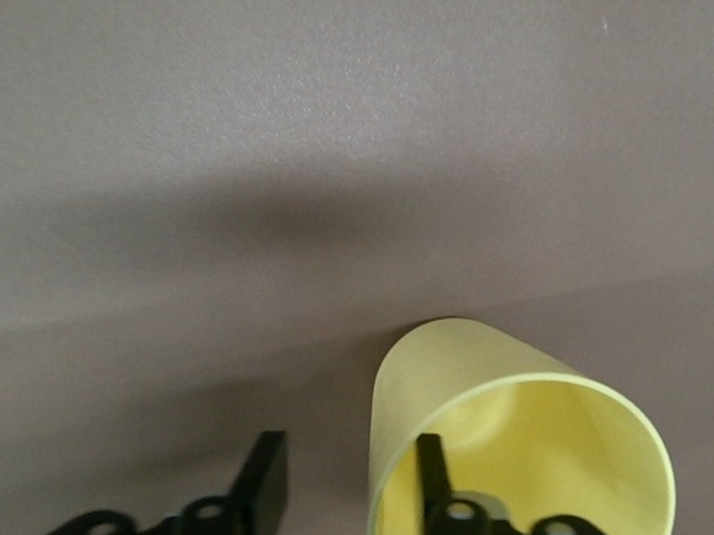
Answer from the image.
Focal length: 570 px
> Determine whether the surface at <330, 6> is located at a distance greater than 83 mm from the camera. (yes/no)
yes
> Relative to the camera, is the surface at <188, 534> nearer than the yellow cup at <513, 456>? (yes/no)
yes
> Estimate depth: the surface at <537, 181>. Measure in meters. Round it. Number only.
0.20
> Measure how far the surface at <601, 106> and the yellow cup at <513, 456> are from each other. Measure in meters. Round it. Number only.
0.13
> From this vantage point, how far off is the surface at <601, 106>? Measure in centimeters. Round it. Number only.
20
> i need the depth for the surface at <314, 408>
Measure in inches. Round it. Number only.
8
